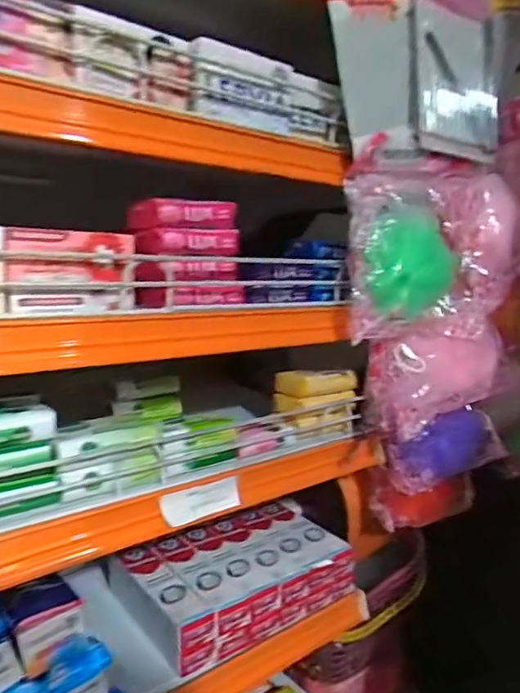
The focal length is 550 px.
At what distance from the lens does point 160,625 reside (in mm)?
548

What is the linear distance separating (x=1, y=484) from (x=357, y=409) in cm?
37.4

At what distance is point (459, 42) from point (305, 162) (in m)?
0.254

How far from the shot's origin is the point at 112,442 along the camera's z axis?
1.475ft

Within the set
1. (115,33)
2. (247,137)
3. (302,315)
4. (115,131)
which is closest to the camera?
(115,33)

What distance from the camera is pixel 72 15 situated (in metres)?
0.359

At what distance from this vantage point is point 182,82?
42.5cm

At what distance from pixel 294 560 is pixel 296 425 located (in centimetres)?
16.4

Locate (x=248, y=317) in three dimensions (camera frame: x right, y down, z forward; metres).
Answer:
(-0.011, -0.029, 0.549)

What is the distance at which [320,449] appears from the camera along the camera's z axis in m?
0.577

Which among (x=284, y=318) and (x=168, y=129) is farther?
(x=284, y=318)

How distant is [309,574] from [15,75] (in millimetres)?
538

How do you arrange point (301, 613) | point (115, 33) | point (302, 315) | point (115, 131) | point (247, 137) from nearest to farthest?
point (115, 33) → point (115, 131) → point (247, 137) → point (302, 315) → point (301, 613)

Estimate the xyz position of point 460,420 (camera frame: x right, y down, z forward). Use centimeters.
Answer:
(22.4, 8.3, 61.8)

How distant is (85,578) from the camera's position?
674 millimetres

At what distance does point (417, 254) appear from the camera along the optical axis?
517 millimetres

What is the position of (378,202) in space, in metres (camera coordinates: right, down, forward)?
(0.113, -0.137, 0.527)

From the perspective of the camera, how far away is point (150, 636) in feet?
1.856

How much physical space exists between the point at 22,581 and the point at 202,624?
7.43 inches

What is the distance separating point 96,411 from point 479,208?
0.469m

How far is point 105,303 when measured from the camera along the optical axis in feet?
1.358

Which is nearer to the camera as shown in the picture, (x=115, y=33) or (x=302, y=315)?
(x=115, y=33)

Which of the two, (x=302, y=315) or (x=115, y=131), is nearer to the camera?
(x=115, y=131)
